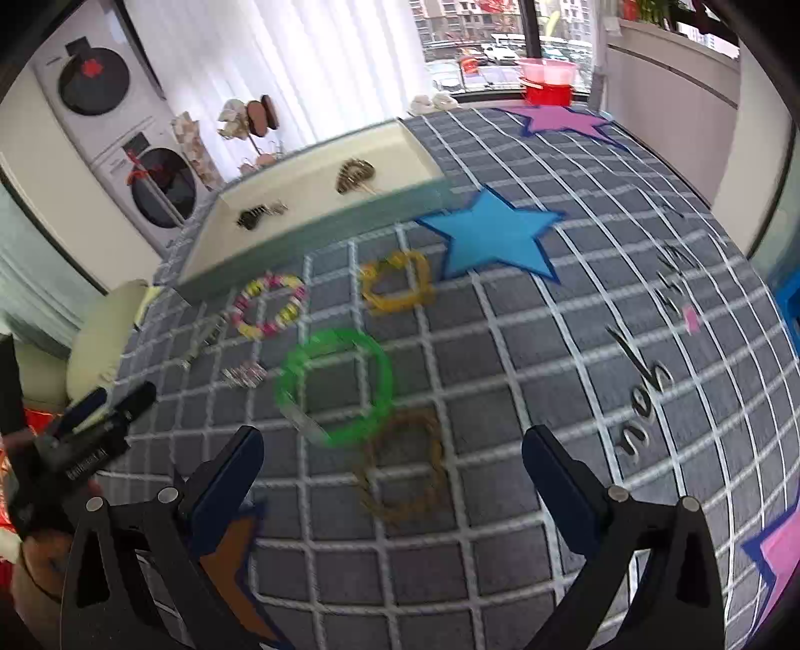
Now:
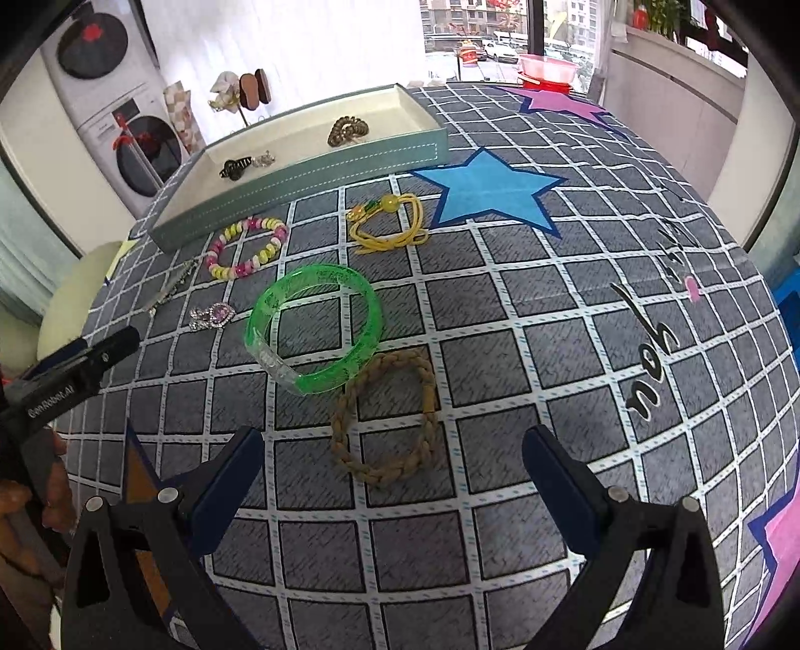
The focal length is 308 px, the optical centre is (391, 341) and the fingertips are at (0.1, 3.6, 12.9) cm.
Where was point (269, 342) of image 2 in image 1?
[298, 402]
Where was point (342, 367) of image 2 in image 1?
[362, 426]
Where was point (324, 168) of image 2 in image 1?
[334, 221]
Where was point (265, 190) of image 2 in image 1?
[281, 247]
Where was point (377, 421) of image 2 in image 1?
[394, 470]
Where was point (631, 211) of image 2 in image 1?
[631, 239]
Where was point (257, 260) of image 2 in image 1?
[280, 319]
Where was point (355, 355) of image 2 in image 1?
[373, 414]
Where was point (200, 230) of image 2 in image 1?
[224, 284]
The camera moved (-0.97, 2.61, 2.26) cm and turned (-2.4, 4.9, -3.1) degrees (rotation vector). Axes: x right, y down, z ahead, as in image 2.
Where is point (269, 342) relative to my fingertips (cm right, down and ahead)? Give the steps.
Match in image 1: (298, 402)
Lens distortion: small
With the camera's turn undone = (298, 402) rotated by (2.4, -4.9, 3.1) degrees = (266, 384)
Shift in y = 384 - 342 = 42 px
Pixels from centre = 384 - 341 = 43 px
Depth = (focal length * move down - pixels from centre * move ahead) / shift = (308 * 2.61 - 43 * 2.26) / 42 = (803.88 - 97.18) / 42 = 706.7 / 42 = 16.8 cm
Right of the camera: about -7.1 cm
Down from the camera: about 0.1 cm
Offset = (right, down, depth) - fingertips = (-7.1, 0.1, 16.8) - (0.1, 3.6, 12.9) = (-7.2, -3.5, 3.9) cm
Is that point where the fingertips would close? no
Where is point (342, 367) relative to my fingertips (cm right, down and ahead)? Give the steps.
Match in image 1: (362, 426)
Lens distortion: small
With the camera's turn undone = (362, 426) rotated by (2.4, -4.9, 3.1) degrees = (331, 411)
Shift in y = 411 - 367 = 44 px
Pixels from centre = 411 - 341 = 70 px
Depth = (focal length * move down - pixels from centre * move ahead) / shift = (308 * 2.61 - 70 * 2.26) / 44 = (803.88 - 158.2) / 44 = 645.68 / 44 = 14.7 cm
Right of the camera = (x - centre x) * depth / focal length = (342 - 391) * 14.7 / 308 = -2.3 cm
Down from the camera = (y - centre y) * depth / focal length = (367 - 341) * 14.7 / 308 = 1.2 cm
Offset = (right, down, depth) - fingertips = (-2.3, 1.2, 14.7) - (0.1, 3.6, 12.9) = (-2.4, -2.4, 1.8) cm
Is that point where the fingertips would close? no
